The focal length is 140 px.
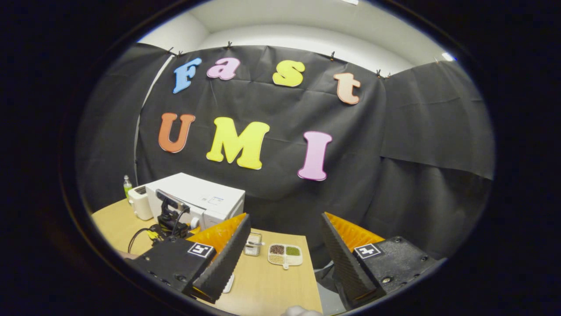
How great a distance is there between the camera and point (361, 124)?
29.40 inches

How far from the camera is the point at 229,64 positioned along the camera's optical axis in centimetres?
71.8

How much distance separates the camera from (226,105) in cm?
77.1

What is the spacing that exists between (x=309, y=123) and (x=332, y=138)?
16.7 cm

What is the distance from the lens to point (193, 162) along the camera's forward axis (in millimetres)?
766

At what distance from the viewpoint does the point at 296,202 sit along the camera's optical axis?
0.824 metres

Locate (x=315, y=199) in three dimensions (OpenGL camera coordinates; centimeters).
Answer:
(20.9, -26.5, -81.8)

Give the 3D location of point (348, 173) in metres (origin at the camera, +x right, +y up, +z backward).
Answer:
(0.410, -0.084, -0.789)

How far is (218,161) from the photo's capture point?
795mm

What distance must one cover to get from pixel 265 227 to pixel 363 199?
68.9 cm

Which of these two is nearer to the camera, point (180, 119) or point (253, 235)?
point (253, 235)

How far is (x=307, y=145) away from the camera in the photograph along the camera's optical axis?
797mm

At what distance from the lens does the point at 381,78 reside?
68.4 cm

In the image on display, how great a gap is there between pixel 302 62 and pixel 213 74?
0.629 m

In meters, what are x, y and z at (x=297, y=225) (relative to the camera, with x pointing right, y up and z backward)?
(0.106, -0.481, -0.840)

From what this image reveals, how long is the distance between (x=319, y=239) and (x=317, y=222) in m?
0.185

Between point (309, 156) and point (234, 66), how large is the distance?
88.0 cm

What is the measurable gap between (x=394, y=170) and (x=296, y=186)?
2.063ft

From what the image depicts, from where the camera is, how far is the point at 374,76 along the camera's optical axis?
0.682 m

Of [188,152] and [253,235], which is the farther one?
[188,152]

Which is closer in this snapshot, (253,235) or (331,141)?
(253,235)
